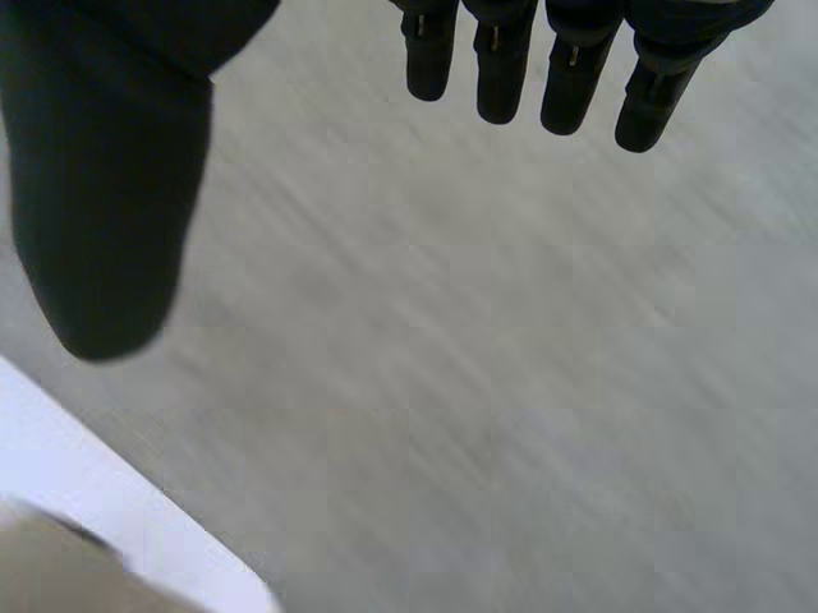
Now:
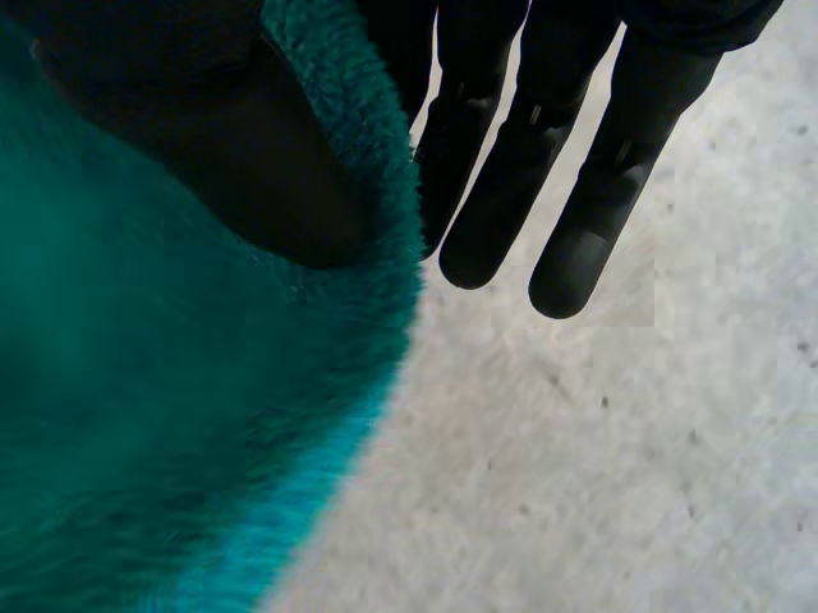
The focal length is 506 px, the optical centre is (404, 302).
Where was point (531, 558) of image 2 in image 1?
[421, 172]
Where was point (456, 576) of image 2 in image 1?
[349, 193]
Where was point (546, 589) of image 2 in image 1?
[437, 198]
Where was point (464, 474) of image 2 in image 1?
[347, 96]
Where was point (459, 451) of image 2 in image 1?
[339, 72]
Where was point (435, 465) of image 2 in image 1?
[315, 88]
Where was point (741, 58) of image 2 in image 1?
out of view
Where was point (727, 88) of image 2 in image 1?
out of view
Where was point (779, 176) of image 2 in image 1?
out of view
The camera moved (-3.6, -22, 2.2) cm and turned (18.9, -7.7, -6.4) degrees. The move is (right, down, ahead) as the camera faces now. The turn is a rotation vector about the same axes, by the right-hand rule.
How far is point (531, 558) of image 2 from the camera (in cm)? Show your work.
Same point in image 1: (421, 172)
Lens distortion: small
With the camera's turn undone = (421, 172) rotated by (-18.9, 7.7, 6.4) degrees = (494, 347)
Parallax in y = 347 − 558 = -211 px
Pixels from centre = 347 − 302 = 45 px
Depth = (focal length × move down − pixels from centre × move ahead) ÷ parallax = (506 × (-22) − 45 × 2.2) ÷ (-211) = (-11132 − 99) ÷ (-211) = -11231 ÷ (-211) = 53.2 cm
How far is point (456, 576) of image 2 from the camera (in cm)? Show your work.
Same point in image 1: (349, 193)
Lens distortion: small
With the camera's turn undone = (349, 193) rotated by (-18.9, 7.7, 6.4) degrees = (421, 360)
Parallax in y = 360 − 576 = -216 px
Pixels from centre = 360 − 302 = 58 px
Depth = (focal length × move down − pixels from centre × move ahead) ÷ parallax = (506 × (-22) − 58 × 2.2) ÷ (-216) = (-11132 − 127.6) ÷ (-216) = -11259.6 ÷ (-216) = 52.1 cm
